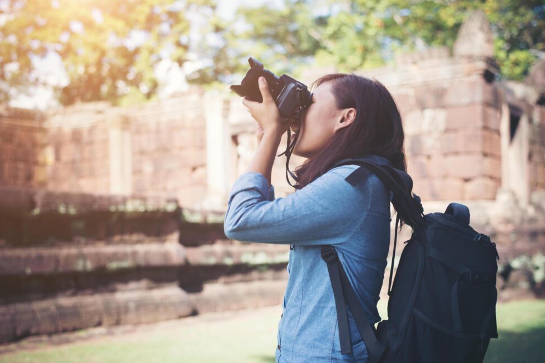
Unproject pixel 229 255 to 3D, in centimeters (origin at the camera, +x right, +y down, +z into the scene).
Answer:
(-47, 82, 683)

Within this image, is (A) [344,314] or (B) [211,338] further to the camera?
(B) [211,338]

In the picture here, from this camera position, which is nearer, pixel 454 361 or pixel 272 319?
pixel 454 361

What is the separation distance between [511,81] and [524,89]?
13.5 inches

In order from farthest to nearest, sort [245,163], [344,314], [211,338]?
1. [245,163]
2. [211,338]
3. [344,314]

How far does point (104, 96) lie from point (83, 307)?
1891cm

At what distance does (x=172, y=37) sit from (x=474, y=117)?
15.5 meters

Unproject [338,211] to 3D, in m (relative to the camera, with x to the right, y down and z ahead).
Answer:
(0.17, 0.07, 1.54)

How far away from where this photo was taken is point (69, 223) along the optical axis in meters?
5.15

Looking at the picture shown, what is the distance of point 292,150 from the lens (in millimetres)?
1797

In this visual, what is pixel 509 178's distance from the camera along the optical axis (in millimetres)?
11586

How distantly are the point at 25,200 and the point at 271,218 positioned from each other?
3.76 metres

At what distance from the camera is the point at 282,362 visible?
163 cm

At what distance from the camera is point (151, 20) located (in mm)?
23272

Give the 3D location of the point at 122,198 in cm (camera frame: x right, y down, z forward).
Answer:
(-135, 16, 550)

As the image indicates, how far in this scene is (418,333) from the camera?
5.01 feet

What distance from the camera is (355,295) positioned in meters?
1.55

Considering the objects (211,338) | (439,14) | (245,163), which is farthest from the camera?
(439,14)

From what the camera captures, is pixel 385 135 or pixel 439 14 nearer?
pixel 385 135

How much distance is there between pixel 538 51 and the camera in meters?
19.1

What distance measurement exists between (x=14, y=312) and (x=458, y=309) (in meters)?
3.89

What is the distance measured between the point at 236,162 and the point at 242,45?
15.0m

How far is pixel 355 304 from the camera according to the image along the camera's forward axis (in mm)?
1542
